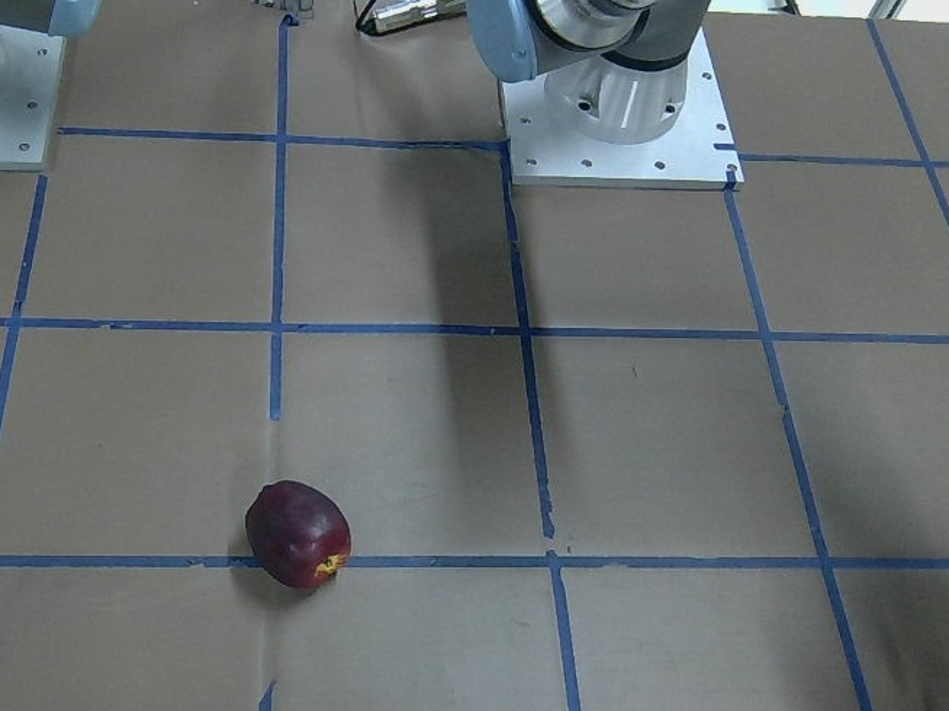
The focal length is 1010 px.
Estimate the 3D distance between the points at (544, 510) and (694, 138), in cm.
48.0
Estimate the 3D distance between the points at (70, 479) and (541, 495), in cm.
41.6
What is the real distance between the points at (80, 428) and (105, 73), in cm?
45.7
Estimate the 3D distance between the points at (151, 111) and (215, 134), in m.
0.08
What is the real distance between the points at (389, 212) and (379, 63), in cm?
21.7
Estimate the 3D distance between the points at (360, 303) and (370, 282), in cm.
2.7
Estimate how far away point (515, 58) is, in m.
0.92
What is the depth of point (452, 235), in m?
1.04
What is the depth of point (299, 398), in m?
0.93
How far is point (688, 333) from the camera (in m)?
0.99
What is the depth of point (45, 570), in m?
0.84
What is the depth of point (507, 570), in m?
0.86
